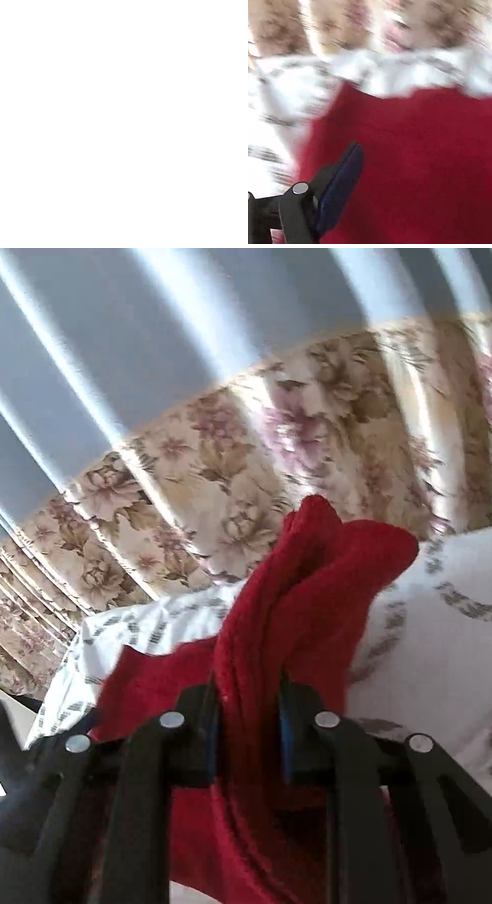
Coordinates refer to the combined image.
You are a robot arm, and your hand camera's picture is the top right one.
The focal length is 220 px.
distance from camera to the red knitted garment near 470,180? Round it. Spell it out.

six inches

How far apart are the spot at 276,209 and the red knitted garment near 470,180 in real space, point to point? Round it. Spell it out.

six inches

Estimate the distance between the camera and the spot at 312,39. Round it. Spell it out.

twenty-one inches

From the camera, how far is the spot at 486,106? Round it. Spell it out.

eight inches

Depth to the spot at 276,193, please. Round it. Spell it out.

nine inches

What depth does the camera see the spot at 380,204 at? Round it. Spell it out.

seven inches

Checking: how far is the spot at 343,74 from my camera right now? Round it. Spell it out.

thirteen inches

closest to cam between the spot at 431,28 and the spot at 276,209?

the spot at 276,209

